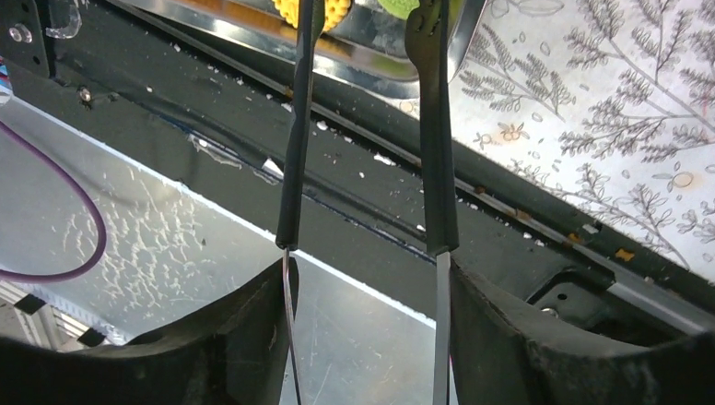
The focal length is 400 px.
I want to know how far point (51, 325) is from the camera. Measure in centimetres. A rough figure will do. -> 64
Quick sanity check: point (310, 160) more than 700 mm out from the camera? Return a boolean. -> false
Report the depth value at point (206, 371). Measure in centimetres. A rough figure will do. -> 7
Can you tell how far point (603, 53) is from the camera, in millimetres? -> 194
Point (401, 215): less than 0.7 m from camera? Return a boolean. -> true
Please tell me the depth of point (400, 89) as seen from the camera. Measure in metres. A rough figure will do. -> 0.23
